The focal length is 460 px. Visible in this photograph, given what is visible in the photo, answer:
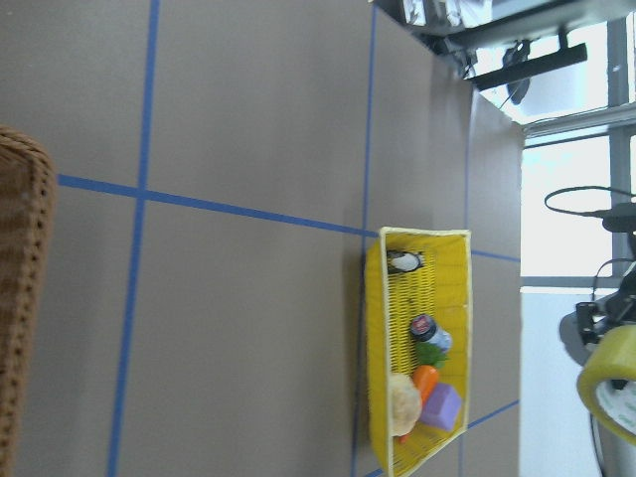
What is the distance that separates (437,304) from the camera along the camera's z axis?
92.5 cm

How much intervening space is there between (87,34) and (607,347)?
0.57 m

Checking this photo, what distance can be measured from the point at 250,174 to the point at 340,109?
0.22 meters

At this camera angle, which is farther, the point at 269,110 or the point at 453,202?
the point at 453,202

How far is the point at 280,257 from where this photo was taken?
2.058ft

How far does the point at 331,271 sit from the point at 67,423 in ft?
1.31

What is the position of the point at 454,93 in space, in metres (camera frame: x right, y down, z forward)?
(0.309, -0.332, 1.044)

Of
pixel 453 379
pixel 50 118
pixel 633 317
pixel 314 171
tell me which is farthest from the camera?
pixel 453 379

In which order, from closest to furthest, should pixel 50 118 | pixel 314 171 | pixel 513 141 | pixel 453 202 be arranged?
pixel 50 118 < pixel 314 171 < pixel 453 202 < pixel 513 141

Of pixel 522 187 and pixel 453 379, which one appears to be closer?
pixel 453 379

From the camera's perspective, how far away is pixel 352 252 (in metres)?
0.75

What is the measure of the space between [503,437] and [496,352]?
230 mm

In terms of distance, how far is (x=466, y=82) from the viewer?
43.15 inches

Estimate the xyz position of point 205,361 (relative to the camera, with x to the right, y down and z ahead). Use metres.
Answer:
(-0.130, 0.139, 0.531)

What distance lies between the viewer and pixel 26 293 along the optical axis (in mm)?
335

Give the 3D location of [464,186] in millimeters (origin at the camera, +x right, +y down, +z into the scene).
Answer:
(342, -127, 1078)

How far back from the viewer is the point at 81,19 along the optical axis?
438 millimetres

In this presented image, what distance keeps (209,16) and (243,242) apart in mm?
274

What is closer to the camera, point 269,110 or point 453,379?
point 269,110

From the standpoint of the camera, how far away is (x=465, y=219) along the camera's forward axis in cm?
108.0

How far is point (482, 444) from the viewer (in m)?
1.11

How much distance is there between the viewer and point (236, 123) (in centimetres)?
57.5

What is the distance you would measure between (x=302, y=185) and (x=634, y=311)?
0.43 meters
